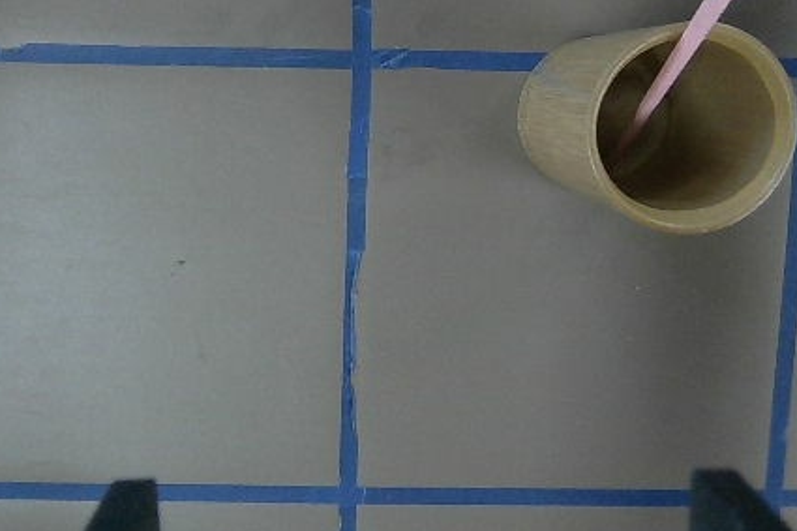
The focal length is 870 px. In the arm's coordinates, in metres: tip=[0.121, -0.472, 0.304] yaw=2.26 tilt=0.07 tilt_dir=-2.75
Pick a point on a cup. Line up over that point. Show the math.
Cup: at (711, 154)
Where the gripper would land: (368, 259)
Offset right in the picture ~ 0.154 m
Offset up in the picture ~ 0.053 m
Picture right, in the arm's axes = (cos(yaw), sin(yaw)) = (cos(2.26), sin(2.26)) = (-0.636, 0.772)
Picture up, in the arm's axes = (-sin(yaw), cos(yaw)) = (-0.772, -0.636)
Move = offset right * picture right + offset up * picture up = 0.154 * (-0.636, 0.772) + 0.053 * (-0.772, -0.636) = (-0.139, 0.085) m
Target = tip + move = (0.121, -0.472) + (-0.139, 0.085) = (-0.018, -0.387) m
Distance to move = sqrt((-0.139)**2 + 0.085**2) = 0.163 m
Already lined up (within 0.02 m)? 0.163 >= 0.02, so no
